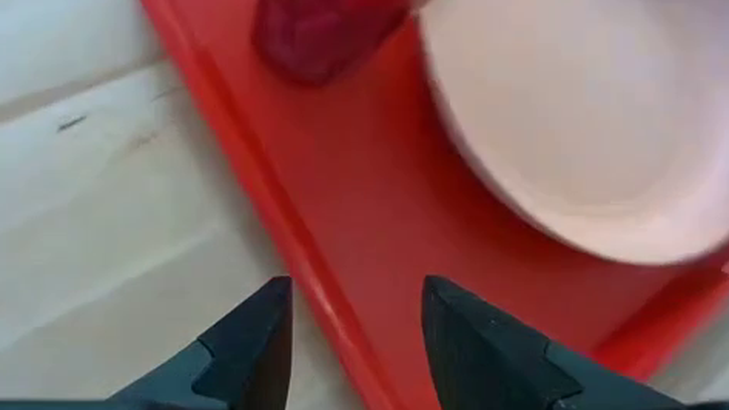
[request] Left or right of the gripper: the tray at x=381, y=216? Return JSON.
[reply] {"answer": "right"}
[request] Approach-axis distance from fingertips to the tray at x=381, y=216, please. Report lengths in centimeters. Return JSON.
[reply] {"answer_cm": 14.9}
